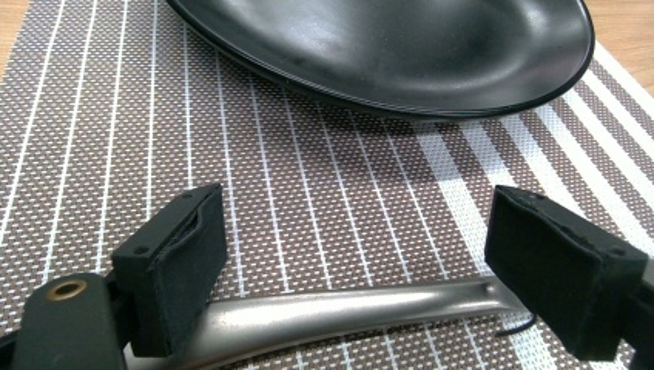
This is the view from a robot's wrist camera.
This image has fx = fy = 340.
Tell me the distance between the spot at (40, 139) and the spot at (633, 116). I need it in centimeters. Somewhere around 26.2cm.
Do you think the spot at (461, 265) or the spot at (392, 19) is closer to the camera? Pretty sure it's the spot at (461, 265).
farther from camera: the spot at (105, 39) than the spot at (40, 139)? yes
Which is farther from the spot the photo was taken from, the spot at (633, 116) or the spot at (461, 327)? The spot at (633, 116), I'd say.
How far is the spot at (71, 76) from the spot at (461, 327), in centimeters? About 16.6cm.
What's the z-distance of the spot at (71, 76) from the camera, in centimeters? About 12.8cm from the camera.
